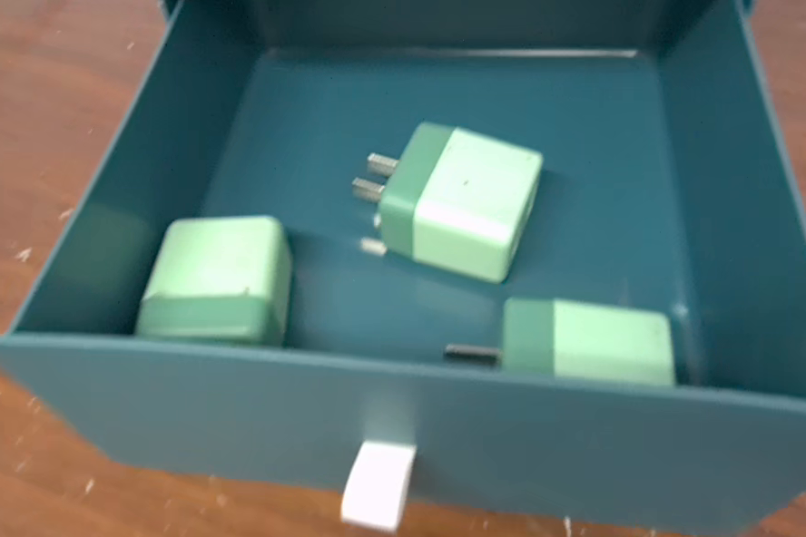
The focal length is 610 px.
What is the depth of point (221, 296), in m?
0.19
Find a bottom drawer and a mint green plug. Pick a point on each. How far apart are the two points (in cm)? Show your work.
Bottom drawer: pixel (592, 63), depth ~ 26.2 cm
Mint green plug: pixel (453, 200), depth ~ 19.9 cm
Gap in the image plane ~ 9.7 cm
Depth gap = 26.2 - 19.9 = 6.3 cm
Distance = sqrt(gap in the image plane**2 + depth gap**2) = sqrt(9.7**2 + 6.3**2) = 11.6 cm
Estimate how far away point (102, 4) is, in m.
0.37
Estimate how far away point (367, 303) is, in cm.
21.5
